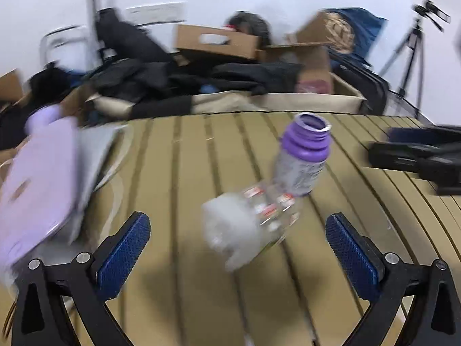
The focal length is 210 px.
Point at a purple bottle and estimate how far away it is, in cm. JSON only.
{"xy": [305, 141], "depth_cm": 22.2}
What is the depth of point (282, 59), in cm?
55.9
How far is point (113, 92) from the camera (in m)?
0.459
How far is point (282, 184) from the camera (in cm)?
26.2
